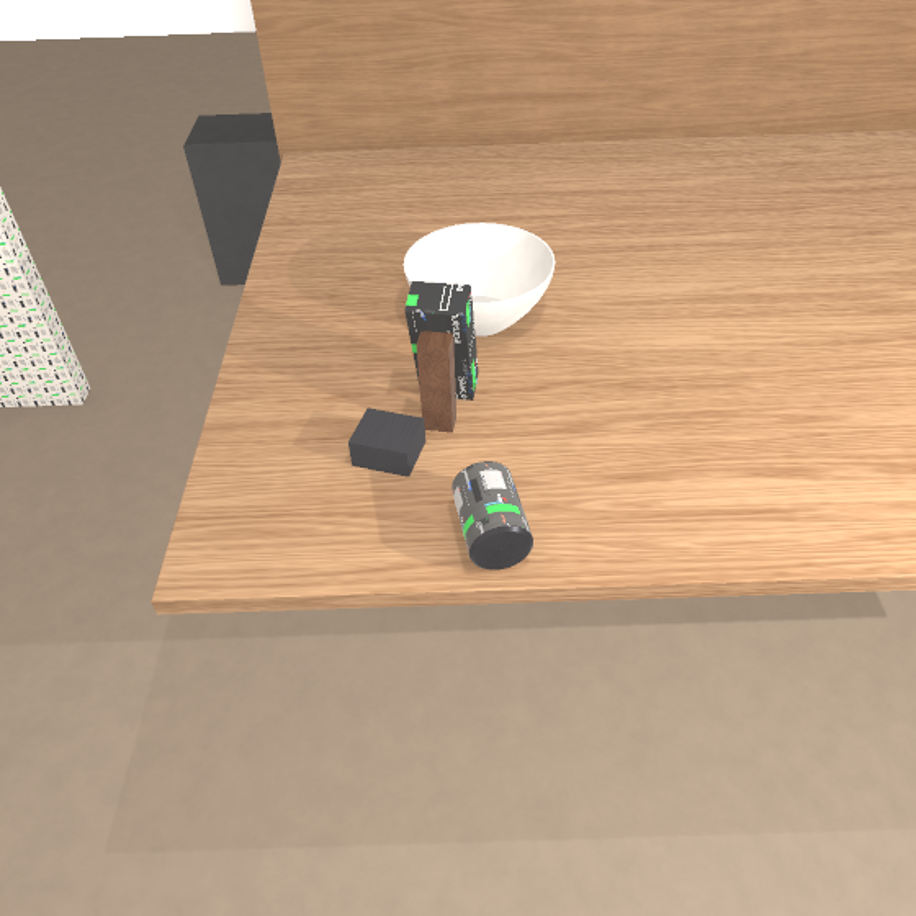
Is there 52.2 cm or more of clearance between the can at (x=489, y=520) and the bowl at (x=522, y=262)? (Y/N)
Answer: N.
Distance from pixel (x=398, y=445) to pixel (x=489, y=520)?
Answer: 19.1 cm.
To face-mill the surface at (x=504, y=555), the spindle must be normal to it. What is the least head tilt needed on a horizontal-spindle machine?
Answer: 0°.
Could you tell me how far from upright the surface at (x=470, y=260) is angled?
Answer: 34°.
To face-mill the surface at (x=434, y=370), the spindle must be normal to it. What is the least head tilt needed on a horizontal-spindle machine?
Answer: 0°.
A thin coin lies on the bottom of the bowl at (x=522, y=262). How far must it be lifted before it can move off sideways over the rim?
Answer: 9.6 cm.
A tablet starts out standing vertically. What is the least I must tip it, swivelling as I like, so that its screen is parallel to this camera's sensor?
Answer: 45°.
